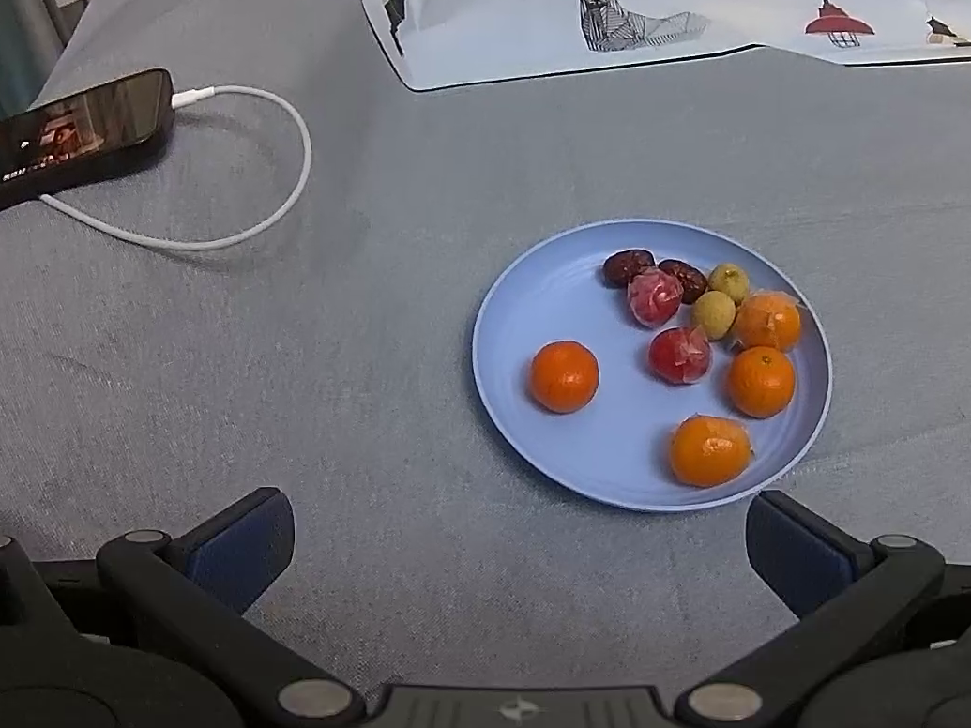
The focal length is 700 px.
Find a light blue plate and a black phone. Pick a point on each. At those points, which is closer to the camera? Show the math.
Light blue plate: pixel (516, 321), depth ≈ 39.9 cm
Black phone: pixel (39, 155), depth ≈ 27.1 cm
Depths: 27.1 < 39.9
Answer: black phone
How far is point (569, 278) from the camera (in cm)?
42.3
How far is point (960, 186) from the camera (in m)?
0.479
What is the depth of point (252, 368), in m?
0.288
